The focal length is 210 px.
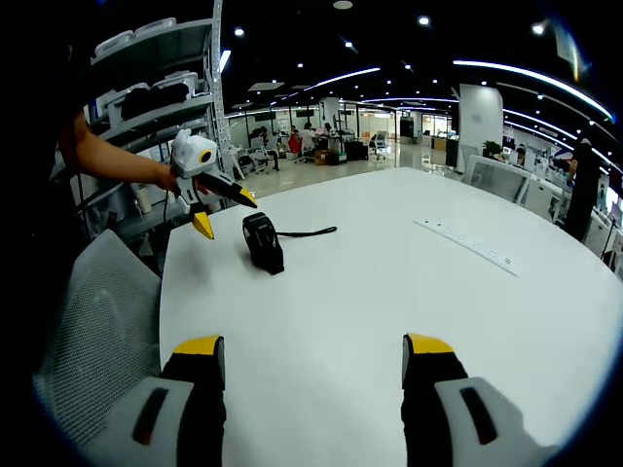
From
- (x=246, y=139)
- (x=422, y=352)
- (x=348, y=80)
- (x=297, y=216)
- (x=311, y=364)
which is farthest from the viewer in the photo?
(x=246, y=139)

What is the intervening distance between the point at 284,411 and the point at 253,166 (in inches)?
194.88

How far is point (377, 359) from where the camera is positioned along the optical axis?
0.198 metres

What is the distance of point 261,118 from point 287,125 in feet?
2.739

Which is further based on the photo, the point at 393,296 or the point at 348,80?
the point at 348,80

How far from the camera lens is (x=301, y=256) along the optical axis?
382 millimetres

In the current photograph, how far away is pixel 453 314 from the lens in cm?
23.0

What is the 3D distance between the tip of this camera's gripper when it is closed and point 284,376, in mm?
113

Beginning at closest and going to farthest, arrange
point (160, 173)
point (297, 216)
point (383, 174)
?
point (160, 173) < point (297, 216) < point (383, 174)

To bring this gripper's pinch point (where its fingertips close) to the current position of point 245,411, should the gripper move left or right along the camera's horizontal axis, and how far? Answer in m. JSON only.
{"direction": "left", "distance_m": 0.076}

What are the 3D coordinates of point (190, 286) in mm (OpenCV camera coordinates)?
(-230, 83, 322)

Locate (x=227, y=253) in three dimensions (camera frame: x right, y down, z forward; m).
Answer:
(-0.188, 0.026, 0.410)

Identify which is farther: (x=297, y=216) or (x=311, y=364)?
(x=297, y=216)

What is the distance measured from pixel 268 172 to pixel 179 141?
178.38 inches

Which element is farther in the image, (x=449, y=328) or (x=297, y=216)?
(x=297, y=216)

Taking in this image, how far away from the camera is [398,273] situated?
0.318 metres

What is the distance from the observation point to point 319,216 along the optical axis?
0.525m

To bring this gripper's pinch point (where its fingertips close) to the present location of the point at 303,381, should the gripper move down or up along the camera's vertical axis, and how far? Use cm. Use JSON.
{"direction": "down", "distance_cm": 8.8}

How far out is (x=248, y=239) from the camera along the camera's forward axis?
1.175 ft

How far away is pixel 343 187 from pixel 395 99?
6379mm

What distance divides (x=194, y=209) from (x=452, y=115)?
645.2cm

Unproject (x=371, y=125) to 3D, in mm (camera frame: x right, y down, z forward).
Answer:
(1629, -3411, 5207)

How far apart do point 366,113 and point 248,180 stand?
4094 millimetres

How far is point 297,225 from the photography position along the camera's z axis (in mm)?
492

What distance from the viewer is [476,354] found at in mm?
168

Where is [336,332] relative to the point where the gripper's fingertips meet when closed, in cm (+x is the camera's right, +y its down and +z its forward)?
(2.1, 5.1, 11.2)

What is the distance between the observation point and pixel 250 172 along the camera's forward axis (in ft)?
15.001
